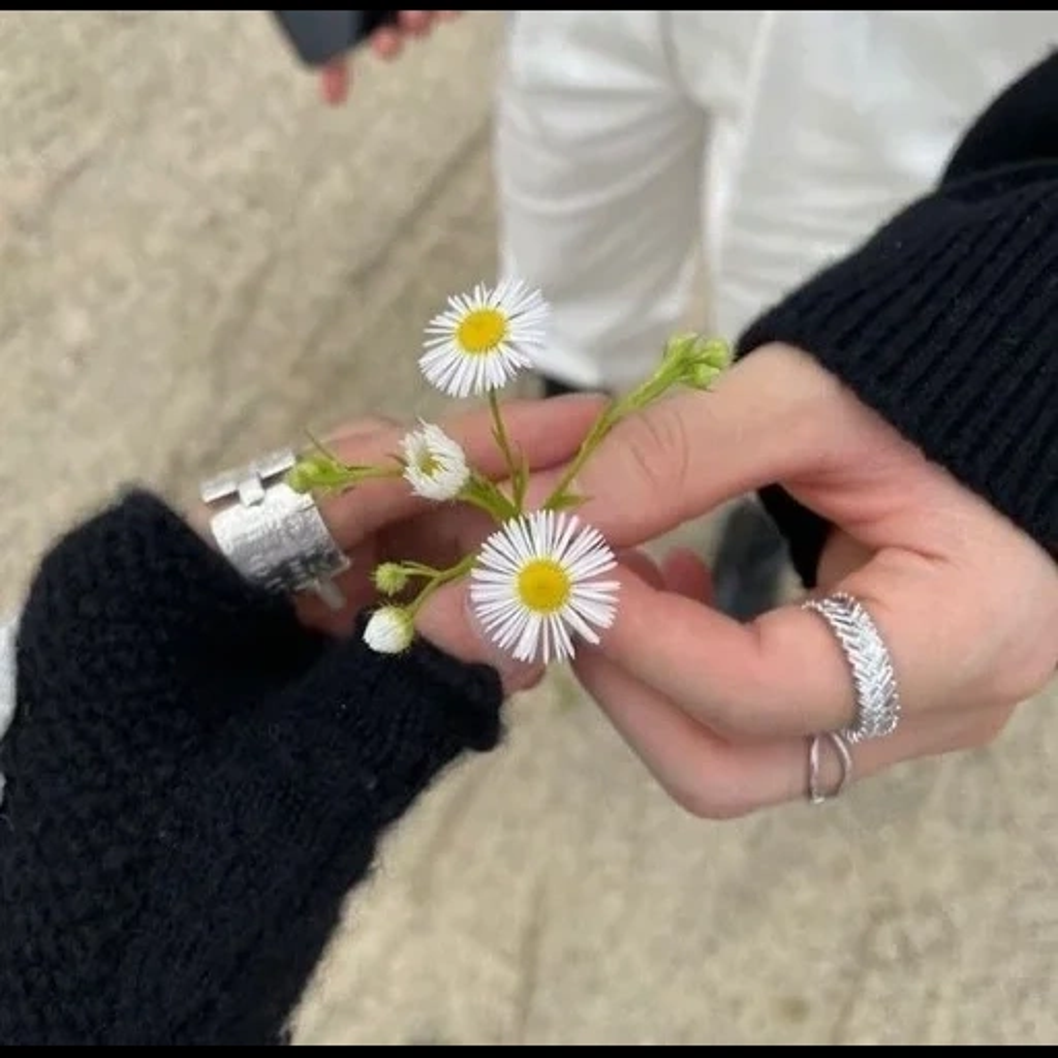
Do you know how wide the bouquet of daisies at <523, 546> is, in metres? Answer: Something like 0.040 metres.
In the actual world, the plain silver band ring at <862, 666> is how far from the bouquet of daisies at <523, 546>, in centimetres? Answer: They're about 5.3 centimetres apart.
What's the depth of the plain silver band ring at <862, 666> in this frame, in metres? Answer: Roughly 0.283 metres.
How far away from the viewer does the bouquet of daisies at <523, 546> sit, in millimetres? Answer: That's 256 millimetres.
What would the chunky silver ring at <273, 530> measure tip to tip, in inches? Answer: Roughly 0.9 inches at its longest.
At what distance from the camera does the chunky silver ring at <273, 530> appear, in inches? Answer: I'd estimate 11.6 inches.
